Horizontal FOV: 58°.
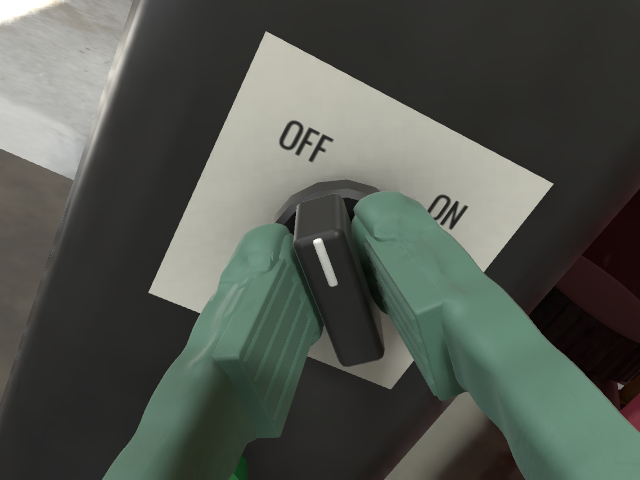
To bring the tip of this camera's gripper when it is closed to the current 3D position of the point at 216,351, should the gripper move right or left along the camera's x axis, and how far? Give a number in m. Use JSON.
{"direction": "left", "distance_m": 0.022}

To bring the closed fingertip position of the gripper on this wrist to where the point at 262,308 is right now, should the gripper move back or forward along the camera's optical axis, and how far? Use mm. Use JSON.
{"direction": "back", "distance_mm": 26}

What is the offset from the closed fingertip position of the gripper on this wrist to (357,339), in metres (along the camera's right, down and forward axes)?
(0.004, 0.017, -0.008)

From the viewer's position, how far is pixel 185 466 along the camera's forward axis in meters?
0.089

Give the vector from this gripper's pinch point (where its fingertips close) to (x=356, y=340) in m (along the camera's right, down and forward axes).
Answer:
(0.004, 0.017, -0.008)

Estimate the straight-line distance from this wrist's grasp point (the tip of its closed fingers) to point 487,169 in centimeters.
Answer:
4.2

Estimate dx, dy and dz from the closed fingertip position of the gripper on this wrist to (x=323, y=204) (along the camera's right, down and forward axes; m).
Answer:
(-0.003, -0.013, -0.010)

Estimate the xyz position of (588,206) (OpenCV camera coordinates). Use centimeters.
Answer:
(6.7, -0.8, 14.5)

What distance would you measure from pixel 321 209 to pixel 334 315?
23 mm

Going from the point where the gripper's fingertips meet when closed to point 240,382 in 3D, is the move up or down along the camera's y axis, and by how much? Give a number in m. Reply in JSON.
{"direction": "down", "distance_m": 0.020}

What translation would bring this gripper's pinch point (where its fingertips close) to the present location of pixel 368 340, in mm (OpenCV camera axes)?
(7, 17, -8)

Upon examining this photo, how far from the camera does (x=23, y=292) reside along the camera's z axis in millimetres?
575

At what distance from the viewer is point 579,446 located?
0.067 metres

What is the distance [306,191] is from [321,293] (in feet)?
0.088

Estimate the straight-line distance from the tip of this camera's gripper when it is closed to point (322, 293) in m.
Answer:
0.016

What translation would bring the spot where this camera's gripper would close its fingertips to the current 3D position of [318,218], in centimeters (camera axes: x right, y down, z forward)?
(-0.4, -1.0, -1.5)

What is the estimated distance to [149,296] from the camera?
157mm

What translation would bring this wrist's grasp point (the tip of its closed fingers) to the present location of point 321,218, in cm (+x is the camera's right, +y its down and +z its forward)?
(-0.4, -1.0, -1.6)

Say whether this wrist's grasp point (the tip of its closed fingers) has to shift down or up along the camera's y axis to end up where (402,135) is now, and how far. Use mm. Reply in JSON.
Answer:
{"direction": "up", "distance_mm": 29}
